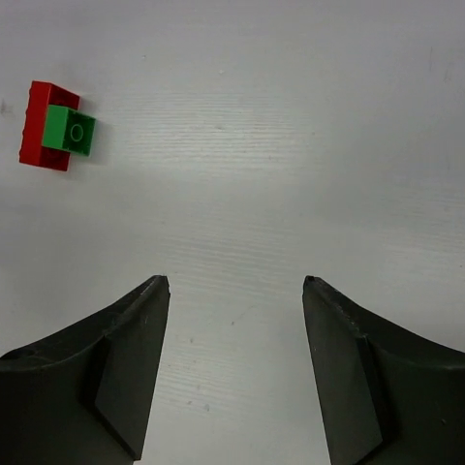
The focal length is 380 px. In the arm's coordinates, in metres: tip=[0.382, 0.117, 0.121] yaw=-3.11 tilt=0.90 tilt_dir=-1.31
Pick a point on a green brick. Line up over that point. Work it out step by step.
Green brick: at (71, 131)
Where the gripper would land: (284, 263)
Error right in the picture ≈ -0.155 m
Error up in the picture ≈ 0.098 m
Picture right, in the arm's axes = (cos(yaw), sin(yaw)) = (cos(-3.11), sin(-3.11)) = (-1.000, -0.032)
Picture up, in the arm's axes = (-sin(yaw), cos(yaw)) = (0.032, -1.000)
Move = error right × picture right + error up × picture up = -0.155 × (-1.000, -0.032) + 0.098 × (0.032, -1.000) = (0.158, -0.093) m
Target = tip + move = (0.382, 0.117) + (0.158, -0.093) = (0.540, 0.024) m
Distance to move = √(0.158² + (-0.093)²) = 0.183 m
Lined up already (within 0.02 m)? 0.183 ≥ 0.02, so no
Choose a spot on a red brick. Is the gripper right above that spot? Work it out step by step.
Red brick: at (35, 140)
Where the gripper would land: (284, 263)
Error right in the picture ≈ -0.182 m
Error up in the picture ≈ 0.092 m
Picture right, in the arm's axes = (cos(yaw), sin(yaw)) = (cos(-3.11), sin(-3.11)) = (-1.000, -0.032)
Picture up, in the arm's axes = (-sin(yaw), cos(yaw)) = (0.032, -1.000)
Move = error right × picture right + error up × picture up = -0.182 × (-1.000, -0.032) + 0.092 × (0.032, -1.000) = (0.185, -0.086) m
Target = tip + move = (0.382, 0.117) + (0.185, -0.086) = (0.567, 0.031) m
Distance to move = √(0.185² + (-0.086)²) = 0.204 m
Lined up (within 0.02 m)? 0.204 ≥ 0.02, so no
